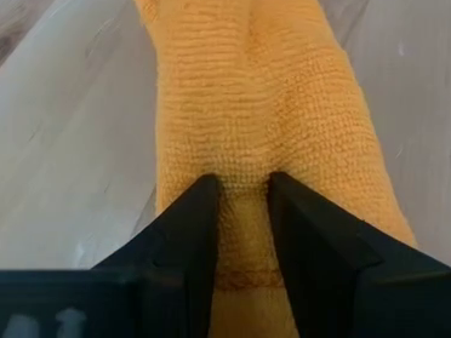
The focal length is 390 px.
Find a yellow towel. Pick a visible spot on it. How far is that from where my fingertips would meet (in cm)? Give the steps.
Where the fingertips would meet: at (241, 192), depth ≈ 11.0 cm
Yellow towel: at (264, 112), depth ≈ 10.5 cm
Ahead = object depth - fingertip depth = 10.5 - 11.0 = -0.5 cm
Right of the fingertips ≈ 0.6 cm
Down from the fingertips ≈ -2.2 cm
Total distance = √(ahead² + right² + down²) = √((-0.5)² + 0.6² + (-2.2)²) = 2.3 cm
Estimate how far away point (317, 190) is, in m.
0.100
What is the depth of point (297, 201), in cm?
8.5
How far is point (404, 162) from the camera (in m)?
0.118
